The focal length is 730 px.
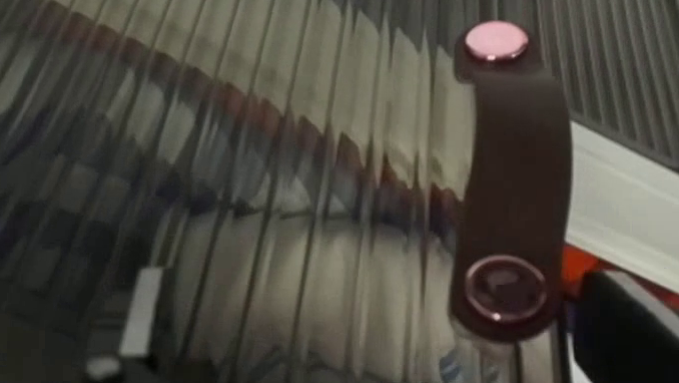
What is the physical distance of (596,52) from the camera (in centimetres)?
44.8

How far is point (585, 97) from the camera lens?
1.369 feet

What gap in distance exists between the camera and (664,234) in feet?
1.27

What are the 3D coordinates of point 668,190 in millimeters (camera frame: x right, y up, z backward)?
(165, 0, -402)

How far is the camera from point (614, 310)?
0.15m

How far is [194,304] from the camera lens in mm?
226

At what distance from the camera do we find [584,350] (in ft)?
0.54

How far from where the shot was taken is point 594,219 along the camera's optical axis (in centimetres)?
36.8

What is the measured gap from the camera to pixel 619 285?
0.16m

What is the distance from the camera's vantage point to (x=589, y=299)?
165mm

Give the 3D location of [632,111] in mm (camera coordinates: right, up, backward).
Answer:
(157, 43, -431)
